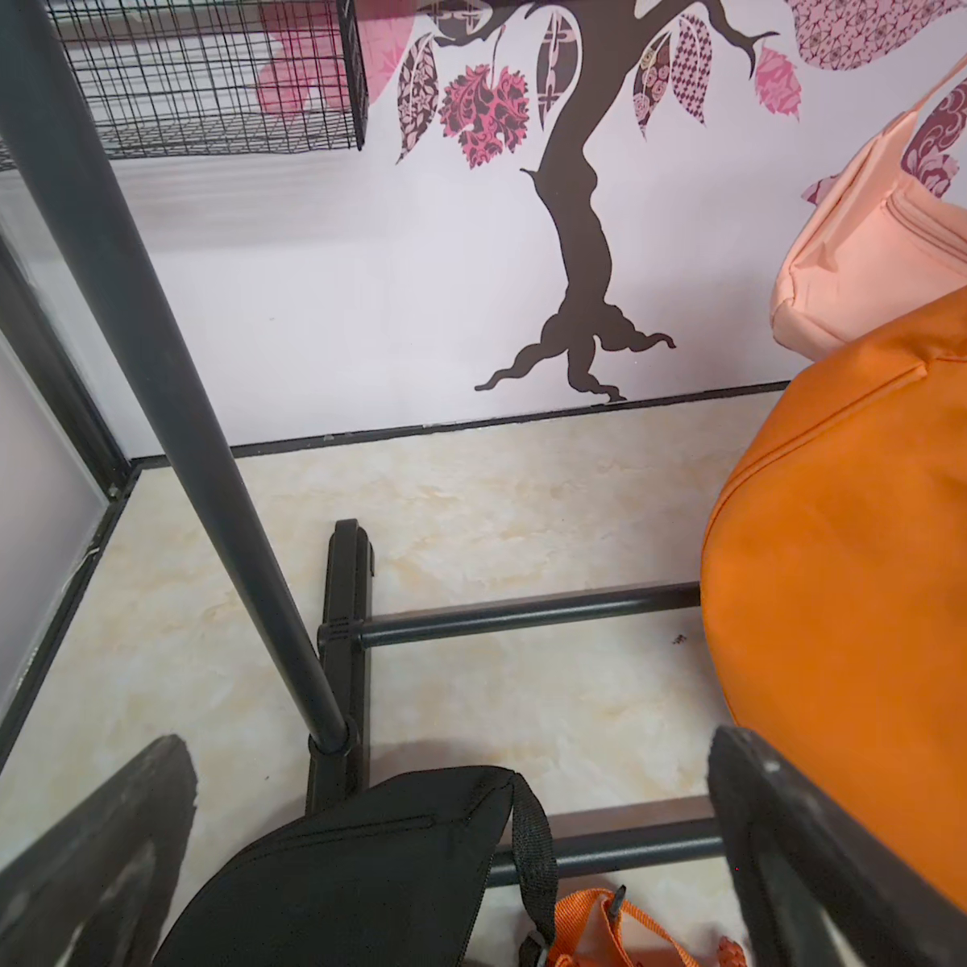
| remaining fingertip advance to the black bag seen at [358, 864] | 4.4 inches |
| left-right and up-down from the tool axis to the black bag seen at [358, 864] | Left by 1.8 inches, down by 9.1 inches |
